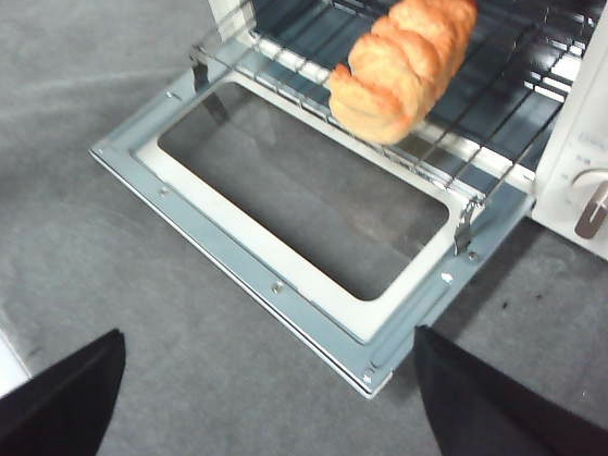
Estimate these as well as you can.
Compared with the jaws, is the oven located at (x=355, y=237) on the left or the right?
right
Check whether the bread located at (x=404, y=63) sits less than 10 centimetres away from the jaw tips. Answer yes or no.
no
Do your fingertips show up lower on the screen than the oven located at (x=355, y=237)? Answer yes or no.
yes
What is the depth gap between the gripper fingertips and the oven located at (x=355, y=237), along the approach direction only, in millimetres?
239 millimetres
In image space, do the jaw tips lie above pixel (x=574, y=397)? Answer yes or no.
yes
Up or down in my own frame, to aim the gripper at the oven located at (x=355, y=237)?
down
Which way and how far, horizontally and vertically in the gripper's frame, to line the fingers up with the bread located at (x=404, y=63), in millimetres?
81 millimetres to the right, 56 millimetres up
